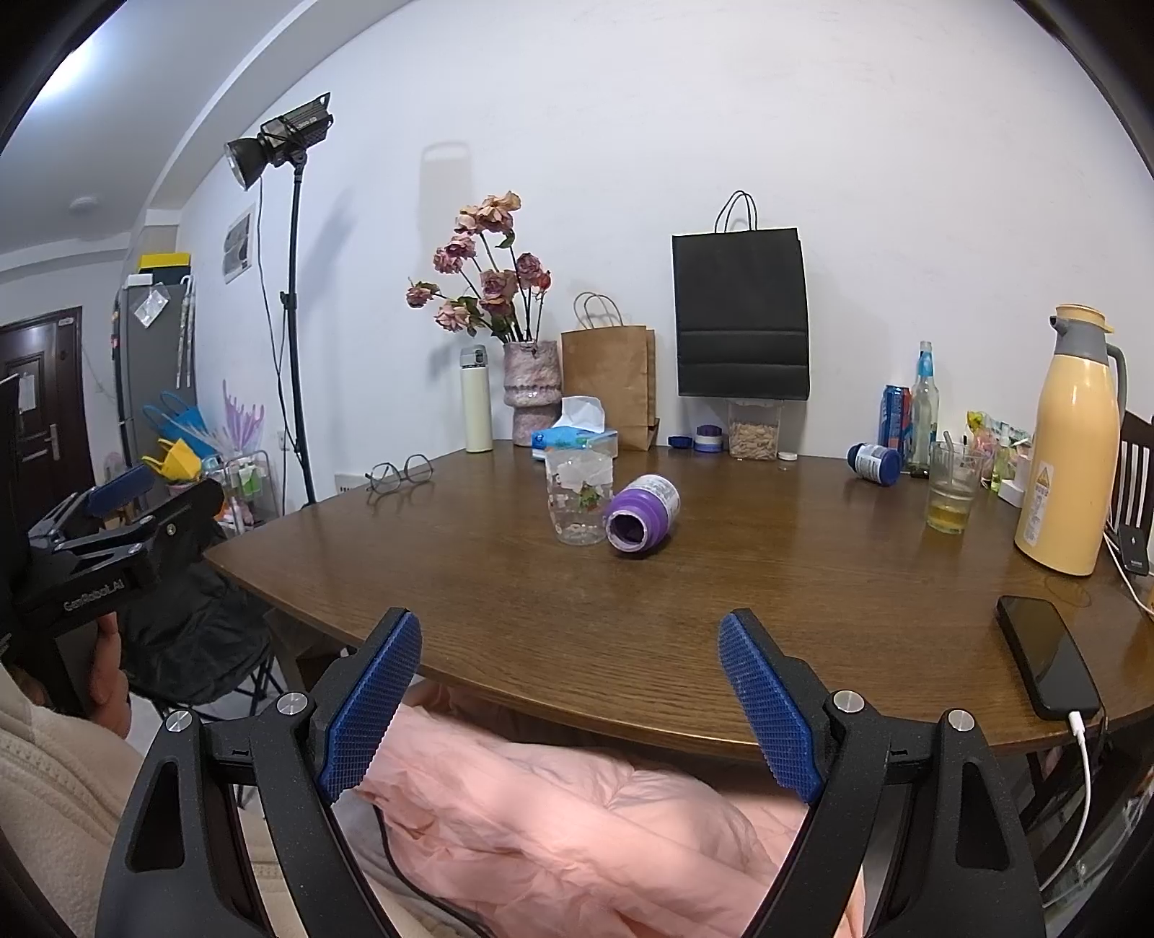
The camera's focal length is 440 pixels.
distance between the purple jar near column 639, row 516 and the pink garment near column 555, row 841 = 290 mm.
the purple jar breadth = 62 mm.
range to the pink garment = 177 mm.
the purple jar distance from viewpoint = 410 mm.
